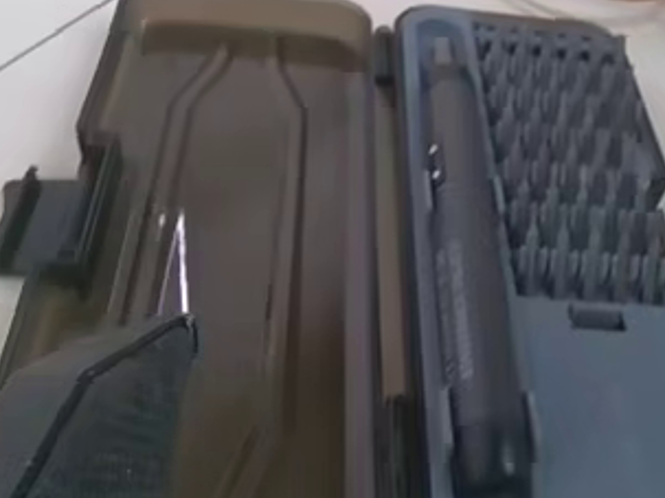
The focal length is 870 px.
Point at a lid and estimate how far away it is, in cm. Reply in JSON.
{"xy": [218, 205], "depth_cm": 23.2}
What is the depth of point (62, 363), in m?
0.079
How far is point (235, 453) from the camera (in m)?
0.183
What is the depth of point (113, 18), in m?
0.272
